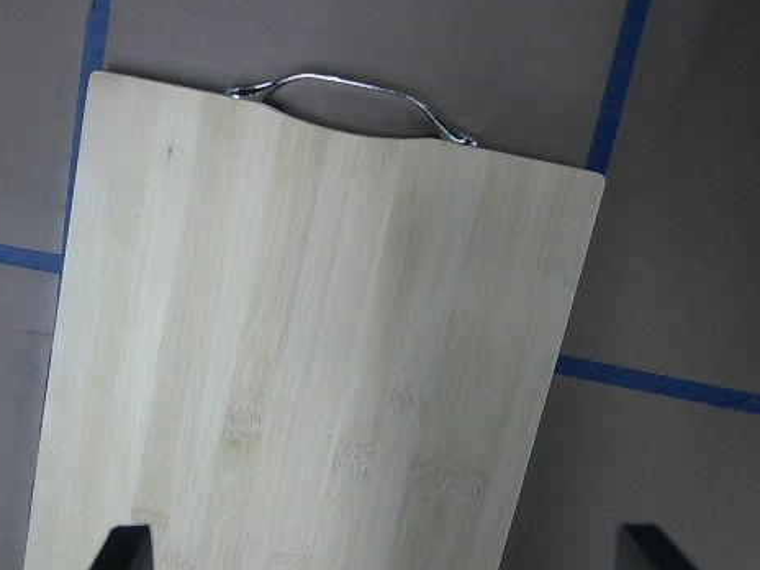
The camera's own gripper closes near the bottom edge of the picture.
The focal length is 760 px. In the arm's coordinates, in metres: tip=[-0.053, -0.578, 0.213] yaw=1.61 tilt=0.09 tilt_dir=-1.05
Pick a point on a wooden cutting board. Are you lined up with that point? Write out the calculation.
Wooden cutting board: at (312, 318)
Spot straight below the gripper: (380, 327)
Offset right in the image: about -0.033 m
Offset up in the image: about 0.004 m
Image right, in the arm's axes = (cos(yaw), sin(yaw)) = (cos(1.61), sin(1.61)) = (-0.039, 0.999)
Image up, in the arm's axes = (-sin(yaw), cos(yaw)) = (-0.999, -0.039)
Move = offset right * image right + offset up * image up = -0.033 * (-0.039, 0.999) + 0.004 * (-0.999, -0.039) = (-0.003, -0.033) m
Target = tip + move = (-0.053, -0.578) + (-0.003, -0.033) = (-0.056, -0.611) m
Distance to move = sqrt((-0.003)^2 + (-0.033)^2) = 0.033 m
Lined up (within 0.02 m)? 0.033 >= 0.02, so no
